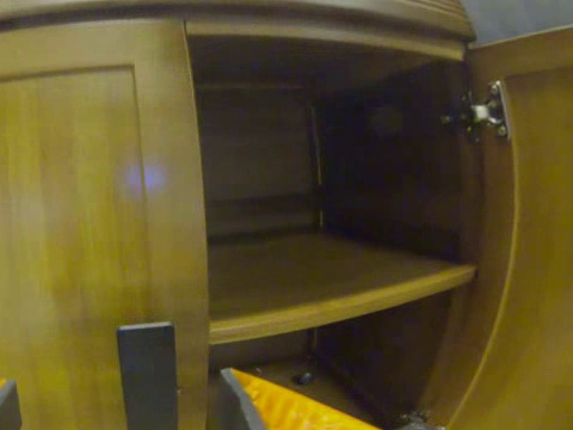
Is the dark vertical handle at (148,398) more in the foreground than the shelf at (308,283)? yes
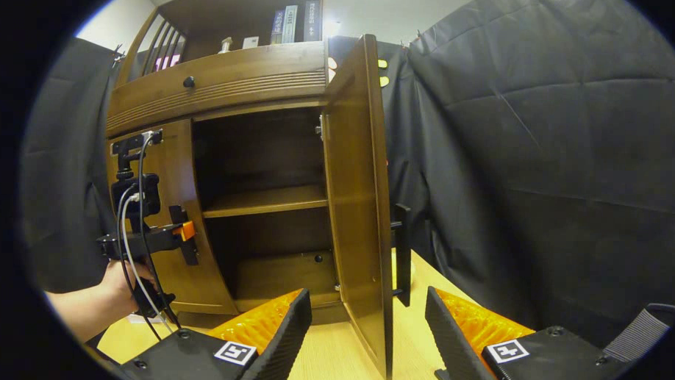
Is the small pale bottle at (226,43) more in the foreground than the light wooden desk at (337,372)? no
